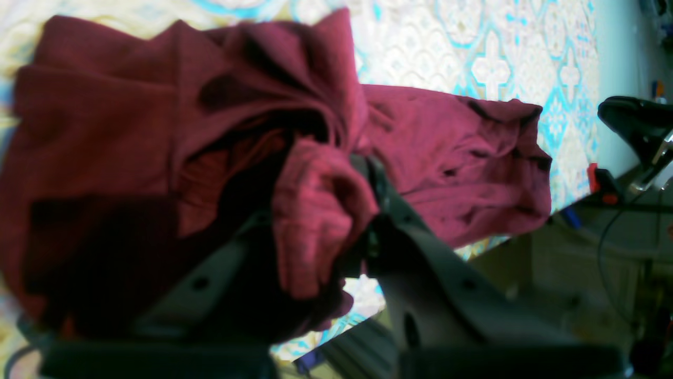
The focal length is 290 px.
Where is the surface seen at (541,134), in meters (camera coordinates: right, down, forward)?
(0.297, -0.086, 0.423)

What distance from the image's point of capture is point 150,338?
5.1 cm

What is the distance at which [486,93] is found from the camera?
1.111 feet

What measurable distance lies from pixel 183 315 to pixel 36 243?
120 millimetres

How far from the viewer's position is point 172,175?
0.14m

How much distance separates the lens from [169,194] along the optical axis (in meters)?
0.14

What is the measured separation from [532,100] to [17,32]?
0.51 m

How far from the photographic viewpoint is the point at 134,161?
136 millimetres

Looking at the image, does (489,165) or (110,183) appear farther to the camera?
(489,165)

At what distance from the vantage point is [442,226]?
10.19 inches

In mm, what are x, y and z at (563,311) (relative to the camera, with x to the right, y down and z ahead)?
(1515, 817, 1934)

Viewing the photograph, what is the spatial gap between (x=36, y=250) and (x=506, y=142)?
1.297ft

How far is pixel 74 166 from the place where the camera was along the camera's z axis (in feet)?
0.41

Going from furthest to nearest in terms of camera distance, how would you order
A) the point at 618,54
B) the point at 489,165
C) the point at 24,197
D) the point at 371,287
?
the point at 618,54 > the point at 489,165 > the point at 371,287 > the point at 24,197

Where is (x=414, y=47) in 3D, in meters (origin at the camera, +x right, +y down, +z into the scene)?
(0.068, -0.136, 0.267)

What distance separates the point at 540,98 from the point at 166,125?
1.570 ft

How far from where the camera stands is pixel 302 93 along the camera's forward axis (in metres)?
0.16

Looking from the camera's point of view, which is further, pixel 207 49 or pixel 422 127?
pixel 422 127

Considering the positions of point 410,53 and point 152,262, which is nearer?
point 152,262

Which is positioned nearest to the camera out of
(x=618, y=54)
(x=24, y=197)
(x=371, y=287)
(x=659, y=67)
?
(x=24, y=197)

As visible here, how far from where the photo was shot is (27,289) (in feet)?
0.40

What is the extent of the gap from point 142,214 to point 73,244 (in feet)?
0.10

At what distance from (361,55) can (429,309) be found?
21.8 centimetres
